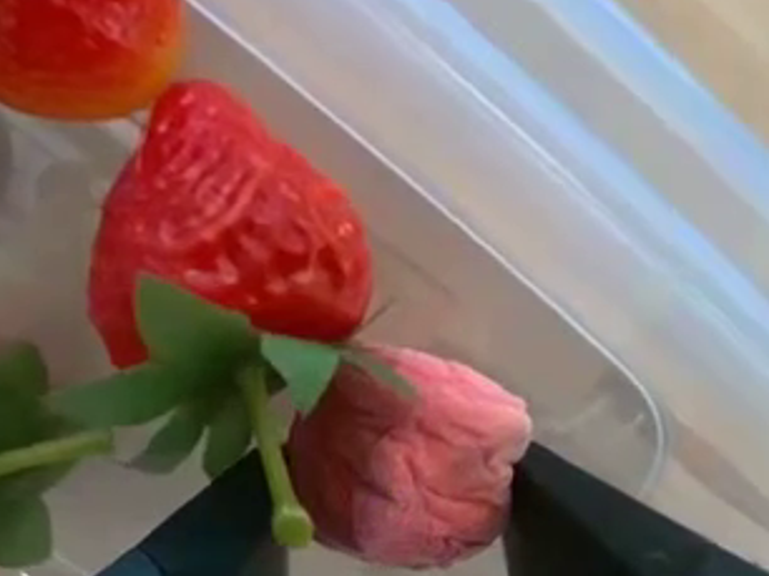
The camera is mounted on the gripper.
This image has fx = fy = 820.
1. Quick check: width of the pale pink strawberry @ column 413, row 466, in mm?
Around 26 mm, I'd say.
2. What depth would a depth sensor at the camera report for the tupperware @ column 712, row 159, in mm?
That's 104 mm.
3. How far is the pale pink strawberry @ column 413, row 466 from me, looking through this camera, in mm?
Close to 92 mm.
